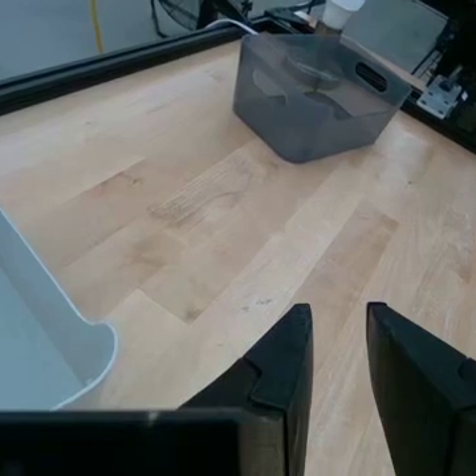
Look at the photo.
**Question:** how far should the hand go to the side and up or down to be in front of the grey bin seen at <287, 100>
(Unit: cm) No need to be exact. Reply in plain English.
**Answer:** Move the gripper 2 centimeters left and 4 centimeters up.

**Question:** How far ahead along the tool axis is the grey bin seen at <287, 100> from the TCP? (Unit: cm) No need to be exact. Reply in plain English.
**Answer:** 36 centimeters along the approach axis.

